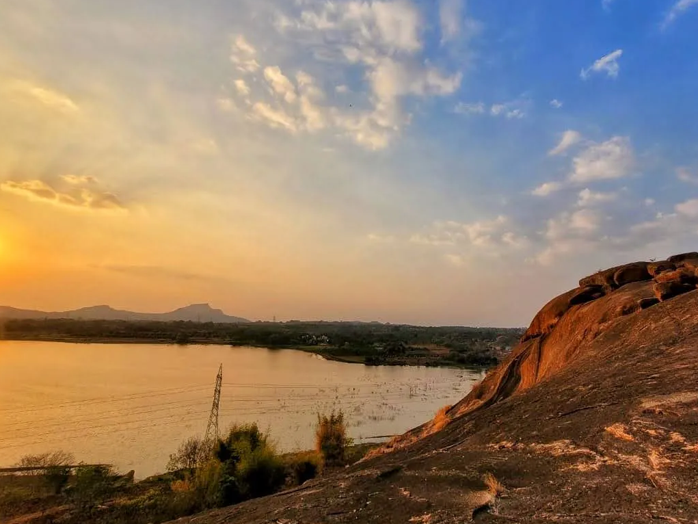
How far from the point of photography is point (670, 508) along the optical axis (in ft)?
14.3

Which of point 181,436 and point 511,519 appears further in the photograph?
point 181,436

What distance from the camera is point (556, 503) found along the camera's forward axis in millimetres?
5000

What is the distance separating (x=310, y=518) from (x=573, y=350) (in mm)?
10092

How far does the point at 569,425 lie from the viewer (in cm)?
690

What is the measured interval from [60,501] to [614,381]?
3447 centimetres

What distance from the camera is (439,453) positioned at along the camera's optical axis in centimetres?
793

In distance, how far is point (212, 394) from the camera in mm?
65559

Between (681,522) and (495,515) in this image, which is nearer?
(681,522)

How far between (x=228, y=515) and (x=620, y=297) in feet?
40.6

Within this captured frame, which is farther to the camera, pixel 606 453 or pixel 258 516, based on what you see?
pixel 258 516

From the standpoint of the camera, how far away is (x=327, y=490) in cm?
711

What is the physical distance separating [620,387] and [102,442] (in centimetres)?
4697

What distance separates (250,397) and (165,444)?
75.8ft

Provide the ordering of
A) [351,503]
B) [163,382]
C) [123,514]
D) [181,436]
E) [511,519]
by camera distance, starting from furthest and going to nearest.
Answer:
[163,382], [181,436], [123,514], [351,503], [511,519]

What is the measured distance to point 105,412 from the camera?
53210mm

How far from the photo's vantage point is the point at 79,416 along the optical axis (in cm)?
5094

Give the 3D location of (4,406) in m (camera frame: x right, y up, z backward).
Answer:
(-36.83, -15.45, -53.20)

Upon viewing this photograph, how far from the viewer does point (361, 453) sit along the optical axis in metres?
38.8

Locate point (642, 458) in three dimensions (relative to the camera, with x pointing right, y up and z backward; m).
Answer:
(3.41, -2.28, -5.32)

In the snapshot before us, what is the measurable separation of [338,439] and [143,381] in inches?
1733

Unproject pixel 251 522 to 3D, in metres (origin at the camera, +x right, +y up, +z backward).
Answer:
(-1.35, -3.63, -6.80)

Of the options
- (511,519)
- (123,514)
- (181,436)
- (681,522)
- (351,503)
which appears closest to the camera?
(681,522)
